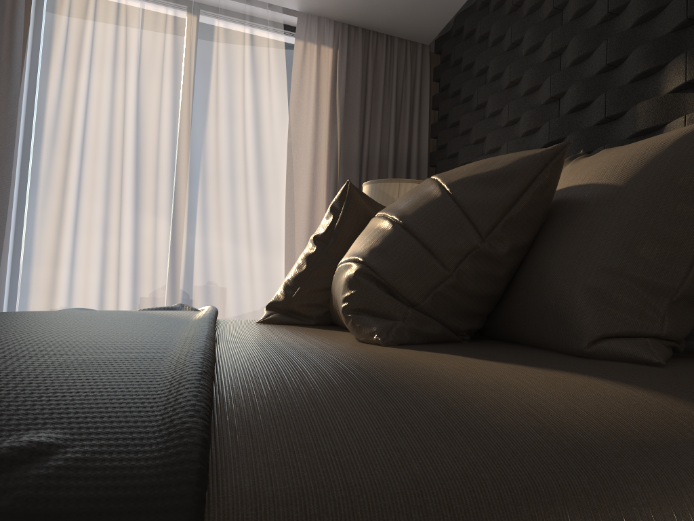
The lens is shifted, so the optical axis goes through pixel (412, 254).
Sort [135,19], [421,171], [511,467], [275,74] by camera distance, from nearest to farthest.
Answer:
1. [511,467]
2. [135,19]
3. [275,74]
4. [421,171]

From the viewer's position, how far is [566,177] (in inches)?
49.4

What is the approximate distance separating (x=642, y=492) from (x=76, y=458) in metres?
0.46

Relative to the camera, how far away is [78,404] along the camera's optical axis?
0.50 metres

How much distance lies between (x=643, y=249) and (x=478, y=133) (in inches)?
94.1

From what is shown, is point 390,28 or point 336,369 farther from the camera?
point 390,28

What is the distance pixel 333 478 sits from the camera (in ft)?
1.58

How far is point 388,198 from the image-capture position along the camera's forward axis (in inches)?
107

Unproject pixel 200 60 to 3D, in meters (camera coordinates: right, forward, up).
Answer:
(-1.28, 3.62, 1.17)

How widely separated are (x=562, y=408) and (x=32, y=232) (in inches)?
131

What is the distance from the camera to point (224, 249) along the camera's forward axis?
3631 millimetres

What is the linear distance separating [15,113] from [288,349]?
3024 mm

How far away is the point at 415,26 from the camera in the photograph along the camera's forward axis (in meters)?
3.98

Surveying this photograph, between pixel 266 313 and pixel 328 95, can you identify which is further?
pixel 328 95

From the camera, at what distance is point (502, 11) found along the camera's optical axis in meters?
3.20

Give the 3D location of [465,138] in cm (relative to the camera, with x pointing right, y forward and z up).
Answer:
(32, 358, 70)

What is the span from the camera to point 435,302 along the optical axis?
3.76ft

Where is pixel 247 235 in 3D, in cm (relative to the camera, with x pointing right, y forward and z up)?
(-102, 368, 12)

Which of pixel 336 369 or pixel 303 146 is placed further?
pixel 303 146

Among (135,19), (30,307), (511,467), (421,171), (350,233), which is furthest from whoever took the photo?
(421,171)

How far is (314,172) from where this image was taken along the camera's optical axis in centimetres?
385

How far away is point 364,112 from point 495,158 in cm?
303

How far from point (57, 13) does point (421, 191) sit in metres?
3.05
